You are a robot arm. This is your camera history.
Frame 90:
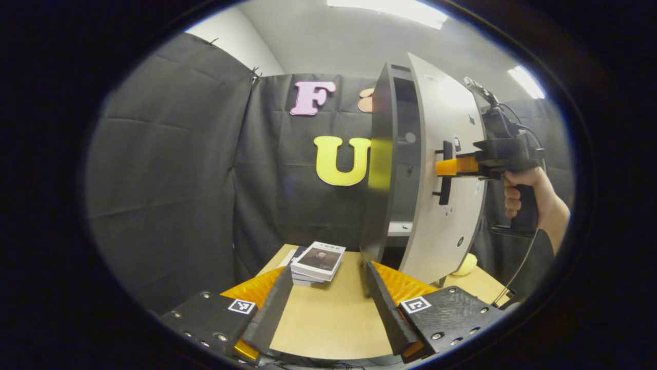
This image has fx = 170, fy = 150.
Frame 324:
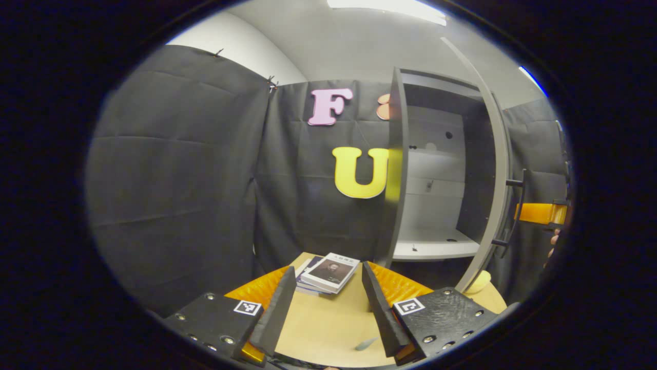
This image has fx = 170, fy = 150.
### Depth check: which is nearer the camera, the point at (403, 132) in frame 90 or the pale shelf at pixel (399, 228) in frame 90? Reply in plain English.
Pretty sure it's the pale shelf at pixel (399, 228) in frame 90.

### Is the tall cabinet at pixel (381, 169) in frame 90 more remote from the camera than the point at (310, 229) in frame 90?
Nope

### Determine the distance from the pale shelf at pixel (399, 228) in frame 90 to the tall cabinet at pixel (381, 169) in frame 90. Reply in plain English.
Somewhere around 0.210 metres.

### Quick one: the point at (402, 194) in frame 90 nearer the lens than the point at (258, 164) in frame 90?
Yep

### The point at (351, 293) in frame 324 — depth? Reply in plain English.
Depth: 0.557 metres.

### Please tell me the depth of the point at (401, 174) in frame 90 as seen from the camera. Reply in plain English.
Depth: 0.652 metres.

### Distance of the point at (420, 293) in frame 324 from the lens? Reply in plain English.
0.078 metres, roughly.

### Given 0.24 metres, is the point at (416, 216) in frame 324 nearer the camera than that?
Nope

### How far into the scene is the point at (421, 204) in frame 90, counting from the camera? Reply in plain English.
Roughly 0.236 metres.

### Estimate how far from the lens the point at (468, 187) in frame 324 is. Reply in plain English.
I'd estimate 0.481 metres.

